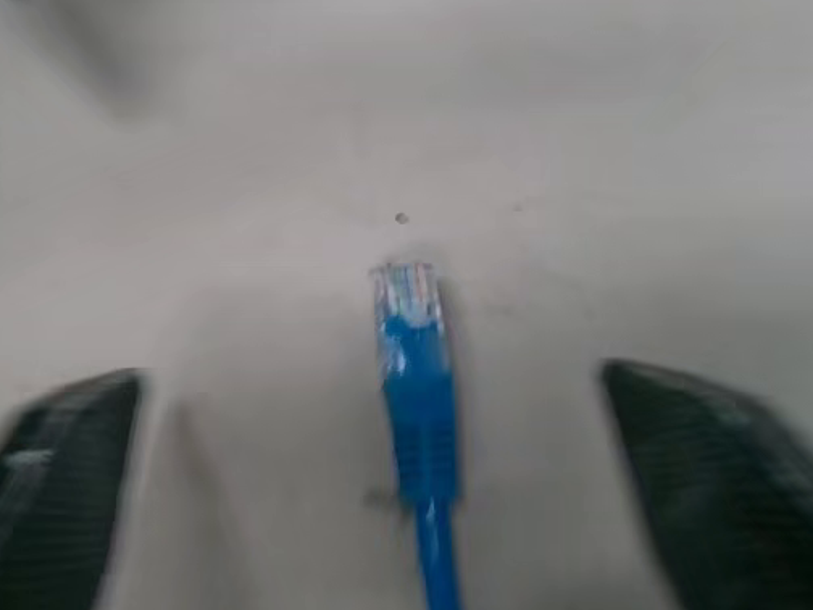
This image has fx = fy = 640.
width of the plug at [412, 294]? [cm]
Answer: 1.1 cm
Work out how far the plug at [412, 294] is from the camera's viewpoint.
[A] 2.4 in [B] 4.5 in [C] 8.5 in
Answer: B
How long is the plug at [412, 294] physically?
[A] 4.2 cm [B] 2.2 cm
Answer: A
